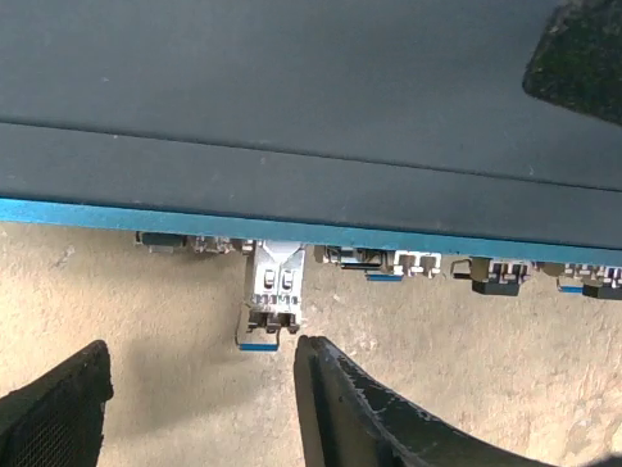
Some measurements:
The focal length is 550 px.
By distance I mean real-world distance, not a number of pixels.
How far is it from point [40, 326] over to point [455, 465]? 4.9 inches.
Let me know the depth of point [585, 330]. 8.4 inches.
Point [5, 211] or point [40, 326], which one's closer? Point [5, 211].
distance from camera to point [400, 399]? 4.2 inches.
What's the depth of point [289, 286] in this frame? 5.7 inches.
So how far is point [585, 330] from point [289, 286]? 5.0 inches.
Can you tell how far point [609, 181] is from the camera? 6.2 inches.
